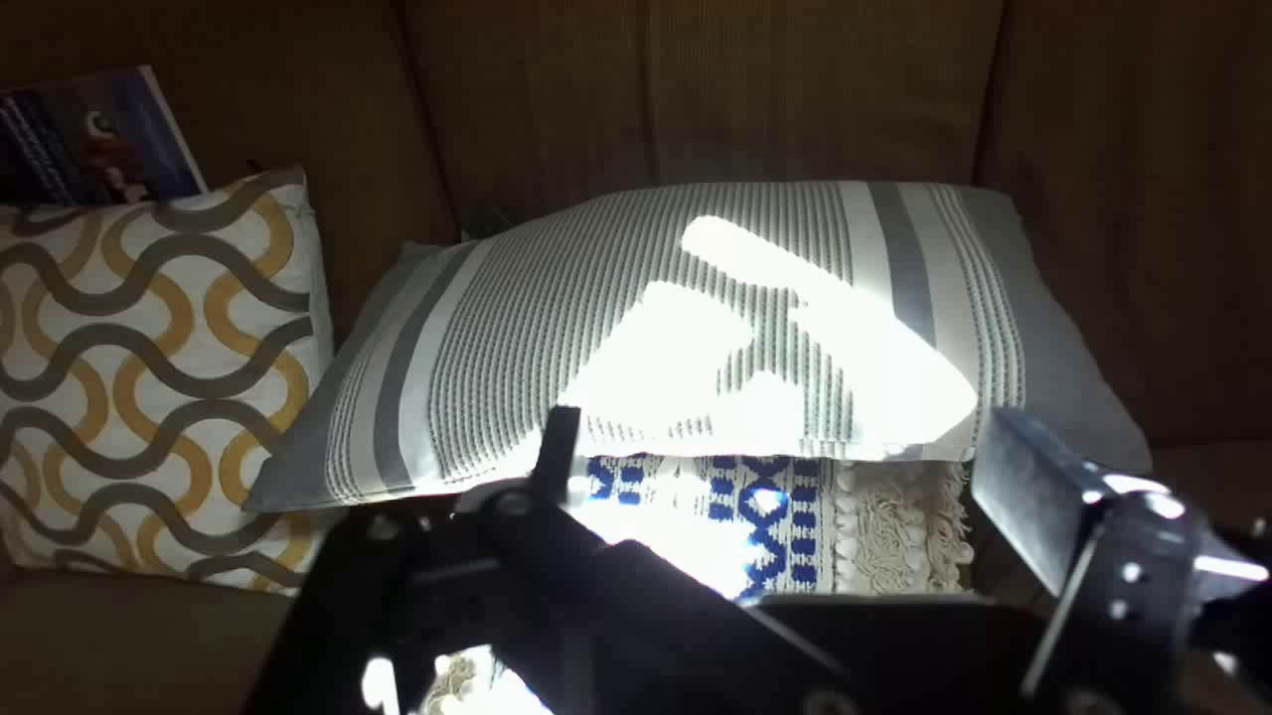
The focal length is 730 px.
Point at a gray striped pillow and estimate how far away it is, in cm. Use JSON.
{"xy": [810, 319], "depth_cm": 48.0}
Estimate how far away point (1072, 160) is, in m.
0.64
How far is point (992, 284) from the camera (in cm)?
48.6
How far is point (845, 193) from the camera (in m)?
0.59
